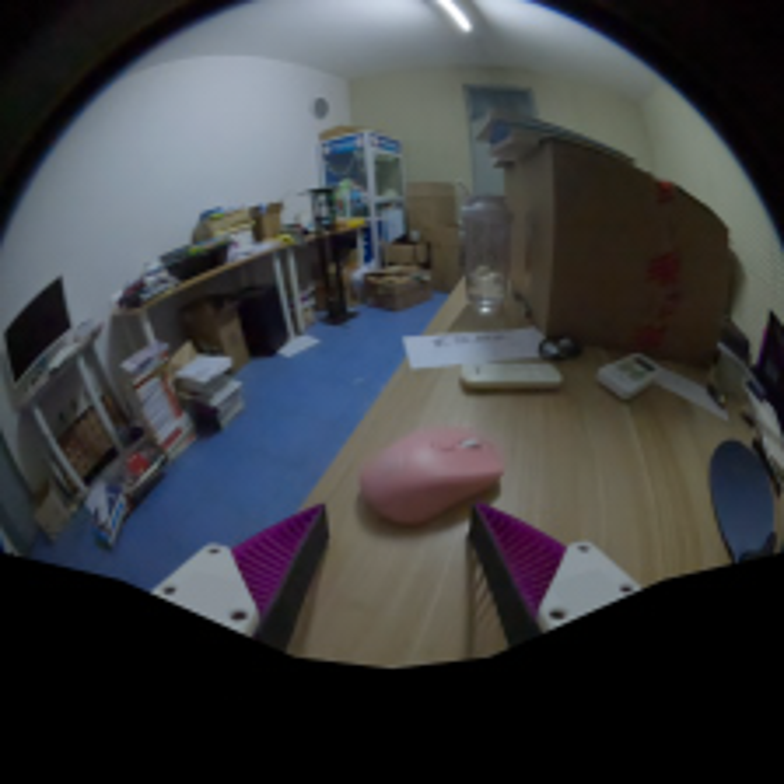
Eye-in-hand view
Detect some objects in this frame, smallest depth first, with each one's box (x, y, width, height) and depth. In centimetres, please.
pink computer mouse: [360, 427, 144, 98]; 20.3 cm
white electronic device: [598, 354, 60, 45]; 30.8 cm
white electronic device: [462, 360, 102, 28]; 33.6 cm
white paper sheet: [402, 329, 140, 42]; 41.7 cm
clear plastic bottle: [462, 196, 49, 119]; 42.9 cm
stack of books: [175, 354, 70, 76]; 130.5 cm
white paper sheet: [175, 354, 56, 31]; 132.8 cm
large cardboard box: [178, 298, 70, 73]; 166.1 cm
large cardboard box: [364, 270, 66, 42]; 249.8 cm
large cardboard box: [406, 182, 52, 49]; 272.1 cm
large cardboard box: [424, 228, 38, 66]; 286.6 cm

